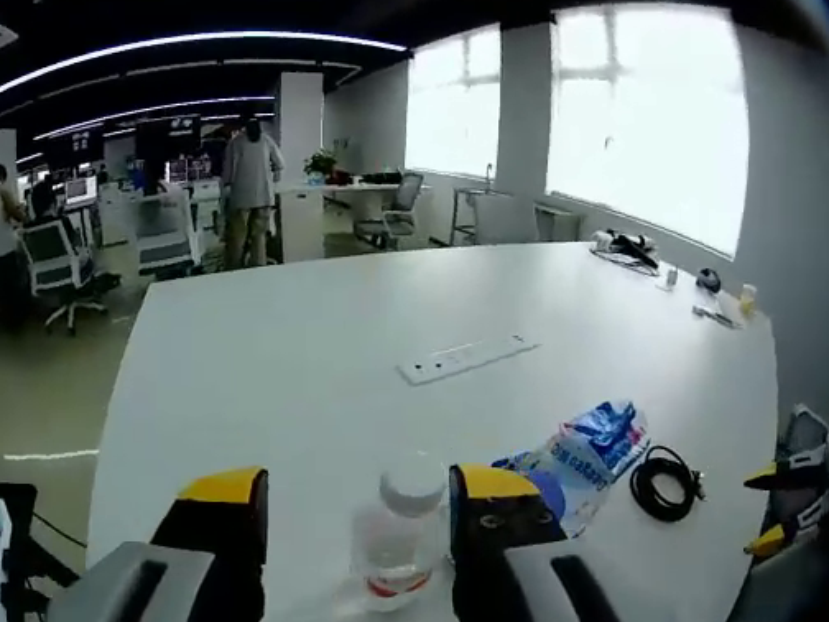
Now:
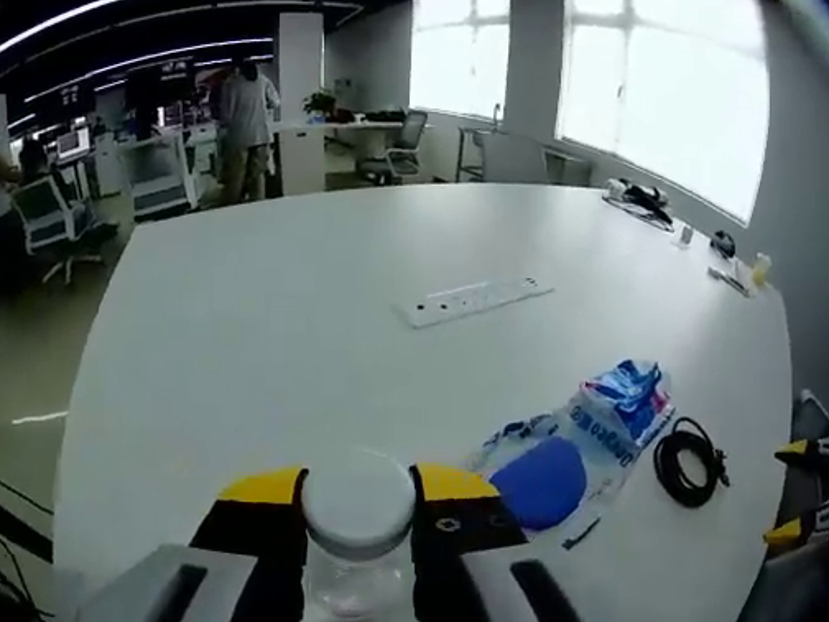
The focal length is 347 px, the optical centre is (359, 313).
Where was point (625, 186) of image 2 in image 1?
[612, 237]
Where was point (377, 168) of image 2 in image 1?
[374, 230]
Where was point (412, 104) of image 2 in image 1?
[407, 164]
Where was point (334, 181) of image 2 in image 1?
[332, 242]
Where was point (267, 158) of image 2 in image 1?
[268, 219]
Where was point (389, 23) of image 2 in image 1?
[385, 84]
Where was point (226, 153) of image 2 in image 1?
[228, 212]
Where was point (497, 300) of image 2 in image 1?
[486, 357]
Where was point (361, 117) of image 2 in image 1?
[358, 179]
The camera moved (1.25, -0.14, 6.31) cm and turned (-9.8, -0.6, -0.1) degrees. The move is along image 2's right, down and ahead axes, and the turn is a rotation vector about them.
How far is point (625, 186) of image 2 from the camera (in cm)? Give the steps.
Same point in image 1: (612, 237)
Lens distortion: too large to triangulate
Estimated depth: about 126.7 cm
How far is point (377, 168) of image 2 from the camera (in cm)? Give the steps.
Same point in image 1: (374, 230)
Lens distortion: too large to triangulate
Estimated depth: about 293.7 cm
